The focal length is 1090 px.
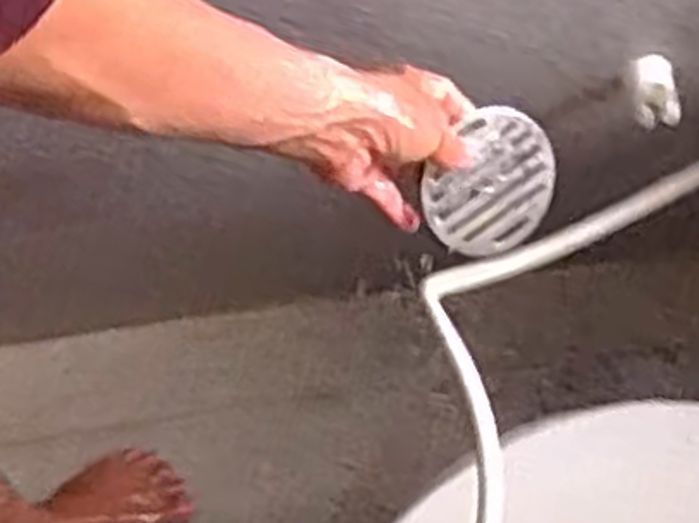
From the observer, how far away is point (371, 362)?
3.822ft

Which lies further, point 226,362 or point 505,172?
point 226,362

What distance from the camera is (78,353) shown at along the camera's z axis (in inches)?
46.52

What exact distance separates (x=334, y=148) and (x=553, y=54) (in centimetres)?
24.2

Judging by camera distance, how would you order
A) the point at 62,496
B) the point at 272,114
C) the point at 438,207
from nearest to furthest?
the point at 272,114 → the point at 438,207 → the point at 62,496

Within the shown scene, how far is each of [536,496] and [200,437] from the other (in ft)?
1.477

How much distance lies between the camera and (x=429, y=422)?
3.776ft

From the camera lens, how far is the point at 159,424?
1.175 m

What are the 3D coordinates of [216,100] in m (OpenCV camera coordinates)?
(-0.059, -0.071, 0.478)

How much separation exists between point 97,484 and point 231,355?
0.191m

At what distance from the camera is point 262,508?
45.23 inches

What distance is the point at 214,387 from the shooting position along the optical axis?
1.182 m

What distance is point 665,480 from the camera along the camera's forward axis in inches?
32.40

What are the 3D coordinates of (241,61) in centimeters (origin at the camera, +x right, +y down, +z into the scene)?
(-4.8, -9.0, 48.4)

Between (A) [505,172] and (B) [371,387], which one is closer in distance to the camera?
(A) [505,172]

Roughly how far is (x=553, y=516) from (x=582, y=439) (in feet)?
0.203

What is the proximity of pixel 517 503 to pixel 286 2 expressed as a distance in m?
0.433

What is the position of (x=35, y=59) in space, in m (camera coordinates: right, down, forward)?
(-0.118, -0.076, 0.403)

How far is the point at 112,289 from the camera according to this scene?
114.1cm

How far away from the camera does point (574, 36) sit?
27.82 inches

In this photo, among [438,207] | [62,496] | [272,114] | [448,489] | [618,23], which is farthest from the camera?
[62,496]

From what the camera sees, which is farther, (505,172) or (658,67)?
(658,67)

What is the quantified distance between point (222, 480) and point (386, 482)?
0.172 metres
